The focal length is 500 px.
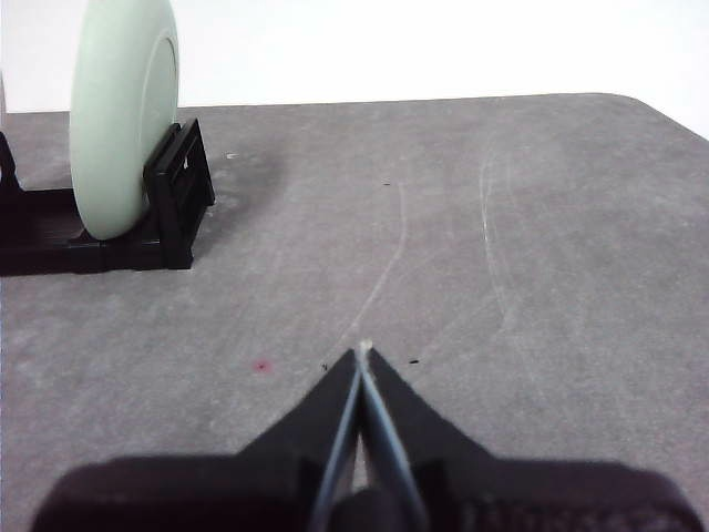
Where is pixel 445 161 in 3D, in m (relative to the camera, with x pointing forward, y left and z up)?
(0.546, -0.090, 0.113)

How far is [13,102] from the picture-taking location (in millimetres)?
706

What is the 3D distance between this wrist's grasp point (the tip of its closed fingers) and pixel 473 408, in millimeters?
154

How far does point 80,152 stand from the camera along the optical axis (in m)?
0.290

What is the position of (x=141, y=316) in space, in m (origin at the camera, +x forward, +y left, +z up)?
(0.336, 0.149, -0.035)

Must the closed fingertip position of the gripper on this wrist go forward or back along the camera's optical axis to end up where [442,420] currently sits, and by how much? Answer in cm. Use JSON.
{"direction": "back", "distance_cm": 4.2}

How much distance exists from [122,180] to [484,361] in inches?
10.00

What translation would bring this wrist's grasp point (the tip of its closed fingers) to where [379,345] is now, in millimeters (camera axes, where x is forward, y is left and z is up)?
(175, -10, -24)

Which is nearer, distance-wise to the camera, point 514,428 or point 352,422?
point 352,422

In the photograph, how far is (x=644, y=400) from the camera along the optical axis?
269 mm

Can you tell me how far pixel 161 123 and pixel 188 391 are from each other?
20.4 centimetres

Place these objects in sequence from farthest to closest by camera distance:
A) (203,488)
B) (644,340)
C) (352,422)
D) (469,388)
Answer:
(644,340), (469,388), (352,422), (203,488)

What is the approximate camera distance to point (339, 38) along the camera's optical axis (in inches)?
27.20

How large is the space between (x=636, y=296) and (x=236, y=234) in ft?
1.016

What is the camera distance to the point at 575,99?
2.381ft

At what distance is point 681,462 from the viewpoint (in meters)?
0.238

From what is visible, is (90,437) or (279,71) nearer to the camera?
(90,437)

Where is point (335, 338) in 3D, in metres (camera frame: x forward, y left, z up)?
(0.315, 0.018, -0.047)

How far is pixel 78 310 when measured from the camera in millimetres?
343

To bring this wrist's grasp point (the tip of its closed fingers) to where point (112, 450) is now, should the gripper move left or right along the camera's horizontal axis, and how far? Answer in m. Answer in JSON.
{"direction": "left", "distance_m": 0.125}

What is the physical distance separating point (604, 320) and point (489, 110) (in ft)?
1.468

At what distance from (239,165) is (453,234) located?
0.262 metres

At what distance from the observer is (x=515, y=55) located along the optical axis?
71.2 cm

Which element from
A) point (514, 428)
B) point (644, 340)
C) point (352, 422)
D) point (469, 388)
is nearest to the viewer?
point (352, 422)

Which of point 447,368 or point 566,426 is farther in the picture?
point 447,368

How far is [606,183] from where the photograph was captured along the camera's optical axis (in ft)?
1.612

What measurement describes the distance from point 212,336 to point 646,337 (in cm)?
27.1
